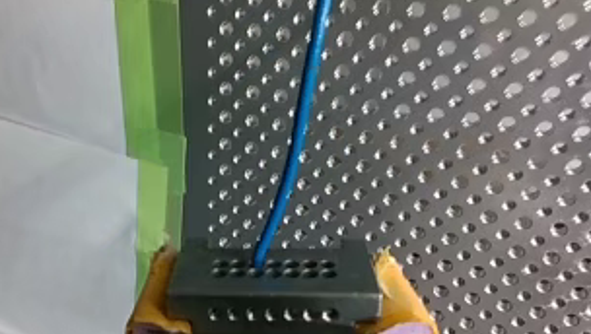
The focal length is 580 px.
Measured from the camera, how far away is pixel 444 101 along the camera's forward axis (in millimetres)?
358

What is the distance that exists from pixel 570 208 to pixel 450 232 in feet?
0.231

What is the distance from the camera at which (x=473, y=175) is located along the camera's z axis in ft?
1.203

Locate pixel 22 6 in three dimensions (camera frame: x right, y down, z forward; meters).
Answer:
(-0.204, -0.120, 0.435)

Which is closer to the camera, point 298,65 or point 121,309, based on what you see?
point 298,65

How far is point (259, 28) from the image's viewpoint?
1.244 ft

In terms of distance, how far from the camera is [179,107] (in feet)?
1.366

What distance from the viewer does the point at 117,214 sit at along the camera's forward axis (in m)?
0.469

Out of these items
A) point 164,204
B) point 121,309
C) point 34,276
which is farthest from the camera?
point 34,276

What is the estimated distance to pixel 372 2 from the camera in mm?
353

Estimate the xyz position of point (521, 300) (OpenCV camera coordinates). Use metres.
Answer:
(0.145, 0.086, 0.383)

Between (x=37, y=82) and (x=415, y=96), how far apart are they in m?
0.290

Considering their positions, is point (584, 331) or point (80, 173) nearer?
point (584, 331)

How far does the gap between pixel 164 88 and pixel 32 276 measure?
256 millimetres

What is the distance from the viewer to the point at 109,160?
1.489 ft

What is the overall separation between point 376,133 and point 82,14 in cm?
22.6

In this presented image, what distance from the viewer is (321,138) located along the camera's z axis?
1.279 feet

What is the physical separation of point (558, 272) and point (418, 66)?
0.506 feet

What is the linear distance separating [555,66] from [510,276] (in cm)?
13.6

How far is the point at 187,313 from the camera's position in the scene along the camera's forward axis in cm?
11.2

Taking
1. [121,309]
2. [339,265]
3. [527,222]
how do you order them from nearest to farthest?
[339,265], [527,222], [121,309]

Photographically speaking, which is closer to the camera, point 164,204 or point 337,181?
point 337,181

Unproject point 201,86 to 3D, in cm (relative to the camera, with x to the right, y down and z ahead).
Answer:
(-6.5, -5.6, 40.6)
